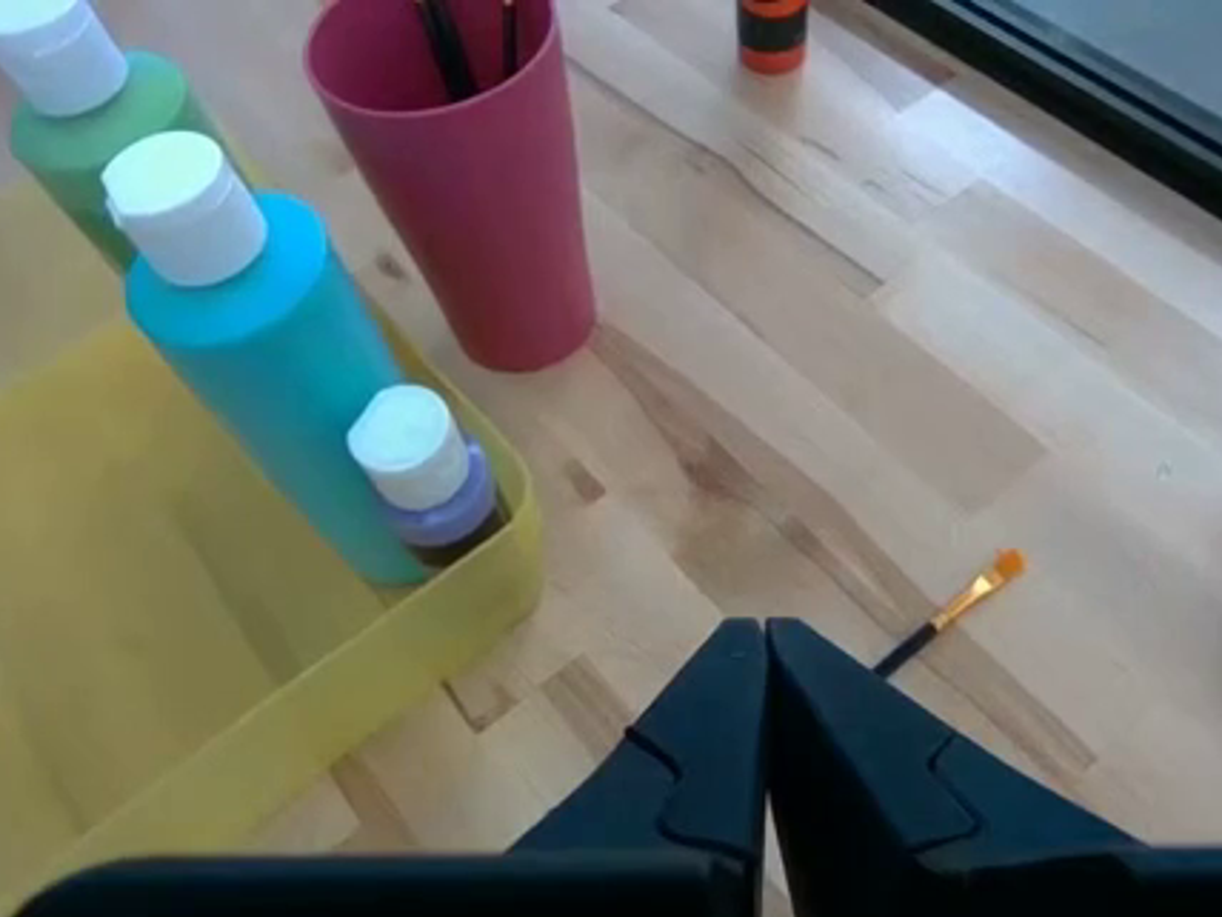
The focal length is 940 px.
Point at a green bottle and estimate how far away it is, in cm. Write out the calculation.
Pixel: (109, 98)
Endpoints: (21, 161), (142, 52)
Apparent size = sqrt((142 - 21)^2 + (161 - 52)^2) = 163 px
Actual size ≈ 4.4 cm
Depth = focal length * actual size / apparent size = 940 * 4.4 / 163 = 25.4 cm
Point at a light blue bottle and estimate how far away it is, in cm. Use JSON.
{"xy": [244, 298], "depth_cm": 21.0}
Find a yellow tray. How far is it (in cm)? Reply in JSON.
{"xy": [115, 655], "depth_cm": 32.3}
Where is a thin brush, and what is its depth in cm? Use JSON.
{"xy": [1012, 567], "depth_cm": 31.5}
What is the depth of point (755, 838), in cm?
6.2
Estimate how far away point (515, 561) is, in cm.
27.7
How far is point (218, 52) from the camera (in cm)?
48.8
